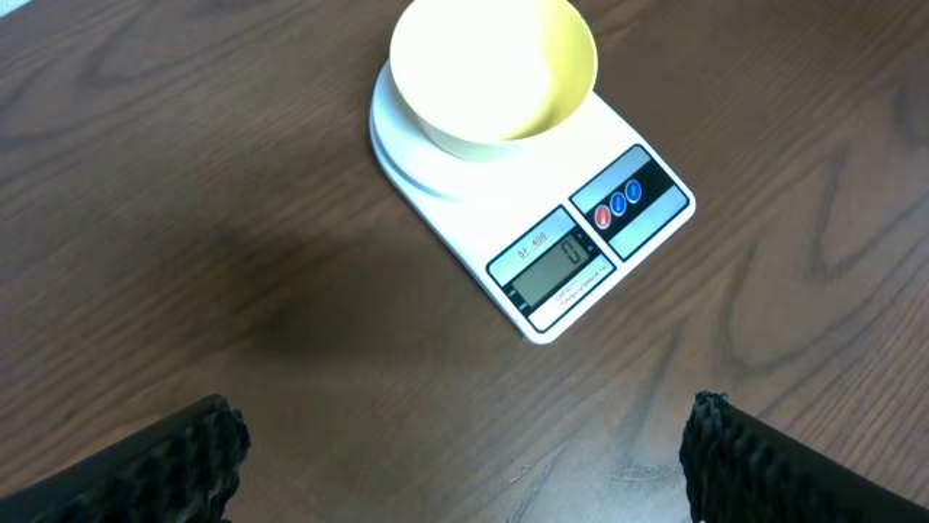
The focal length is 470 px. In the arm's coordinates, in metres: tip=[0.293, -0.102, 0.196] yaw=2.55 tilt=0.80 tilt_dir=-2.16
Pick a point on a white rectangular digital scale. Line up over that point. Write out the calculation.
White rectangular digital scale: pixel (549, 217)
Spot straight below the gripper: (465, 429)
Gap right in the picture ≈ 0.052 m
Gap up in the picture ≈ 0.130 m
Picture right, in the arm's axes = (cos(yaw), sin(yaw)) = (cos(2.55), sin(2.55)) = (-0.830, 0.558)
Picture up, in the arm's axes = (-sin(yaw), cos(yaw)) = (-0.558, -0.830)
Move = gap right · picture right + gap up · picture up = 0.052 · (-0.830, 0.558) + 0.130 · (-0.558, -0.830) = (-0.116, -0.079) m
New position = tip + move = (0.293, -0.102) + (-0.116, -0.079) = (0.177, -0.181) m
Length of the move = √((-0.116)² + (-0.079)²) = 0.140 m
Lined up before moving (within 0.02 m)? 0.140 ≥ 0.02, so no
